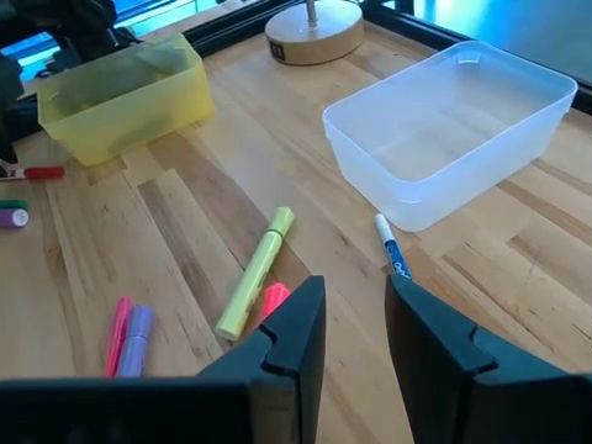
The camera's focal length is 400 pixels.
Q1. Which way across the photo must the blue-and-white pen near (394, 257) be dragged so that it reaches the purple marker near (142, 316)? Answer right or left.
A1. left

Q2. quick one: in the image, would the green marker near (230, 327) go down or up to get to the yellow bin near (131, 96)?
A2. up

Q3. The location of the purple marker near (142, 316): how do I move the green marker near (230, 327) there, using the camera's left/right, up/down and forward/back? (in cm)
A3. left: 7.1, up: 0.3 and forward: 1.9

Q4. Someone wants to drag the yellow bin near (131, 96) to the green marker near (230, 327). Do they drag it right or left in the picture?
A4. right

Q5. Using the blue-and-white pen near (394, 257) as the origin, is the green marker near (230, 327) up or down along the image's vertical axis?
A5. down

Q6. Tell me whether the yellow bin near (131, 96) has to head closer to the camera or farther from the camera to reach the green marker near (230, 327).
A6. closer

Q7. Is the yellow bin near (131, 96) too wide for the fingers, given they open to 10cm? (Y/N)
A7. Y

